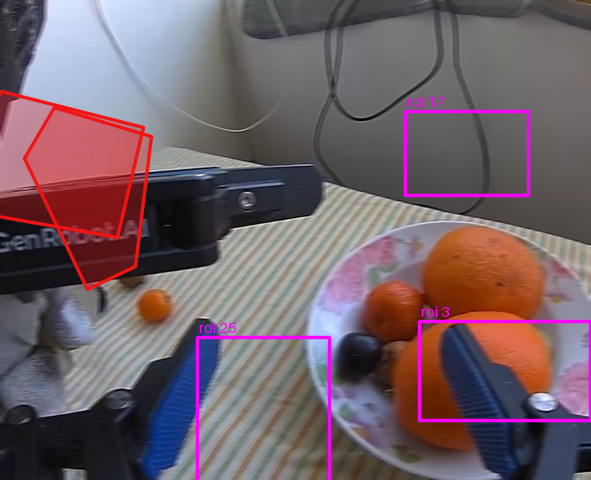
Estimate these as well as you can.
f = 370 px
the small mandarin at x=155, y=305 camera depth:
26 centimeters
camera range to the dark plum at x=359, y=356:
18 centimeters
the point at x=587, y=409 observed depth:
13 centimeters
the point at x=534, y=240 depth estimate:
26 centimeters
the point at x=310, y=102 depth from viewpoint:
54 centimeters
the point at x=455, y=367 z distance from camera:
10 centimeters
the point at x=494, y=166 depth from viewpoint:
43 centimeters
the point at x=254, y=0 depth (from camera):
48 centimeters
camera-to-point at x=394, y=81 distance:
44 centimeters
